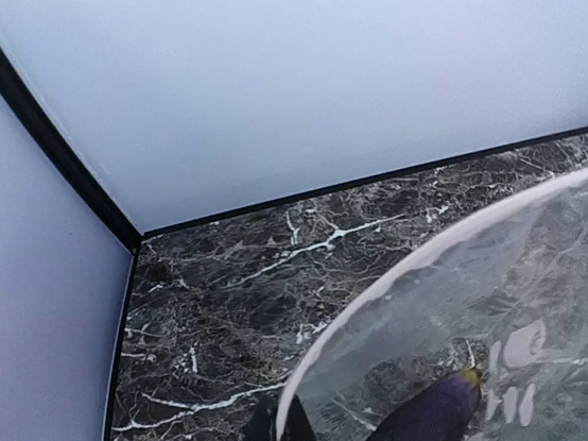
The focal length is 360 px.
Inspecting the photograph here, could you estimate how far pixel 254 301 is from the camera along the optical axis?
0.499m

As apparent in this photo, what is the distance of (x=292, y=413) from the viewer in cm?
7.9

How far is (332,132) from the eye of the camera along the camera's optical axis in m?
0.546

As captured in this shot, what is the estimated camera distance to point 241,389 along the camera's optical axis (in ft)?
1.365

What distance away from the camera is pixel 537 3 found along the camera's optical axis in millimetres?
390

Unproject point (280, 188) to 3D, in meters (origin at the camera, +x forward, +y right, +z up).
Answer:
(0.621, -0.023, 0.054)

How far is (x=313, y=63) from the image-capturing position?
464 mm

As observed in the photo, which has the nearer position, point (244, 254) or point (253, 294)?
point (253, 294)

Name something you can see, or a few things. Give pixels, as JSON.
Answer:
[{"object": "narrow whitish strip", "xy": [418, 263]}, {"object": "dark purple toy eggplant", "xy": [424, 427]}]

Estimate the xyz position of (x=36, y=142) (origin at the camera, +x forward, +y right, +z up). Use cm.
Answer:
(47.3, -41.1, 12.4)

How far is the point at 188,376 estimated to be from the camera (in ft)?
1.455

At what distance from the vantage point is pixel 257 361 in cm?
43.7

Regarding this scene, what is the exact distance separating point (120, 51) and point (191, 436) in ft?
1.676

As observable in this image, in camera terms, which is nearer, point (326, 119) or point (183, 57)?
point (183, 57)

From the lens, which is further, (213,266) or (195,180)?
(195,180)

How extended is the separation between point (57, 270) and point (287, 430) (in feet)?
1.749

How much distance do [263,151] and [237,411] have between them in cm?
38.0

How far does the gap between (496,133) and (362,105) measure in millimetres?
257
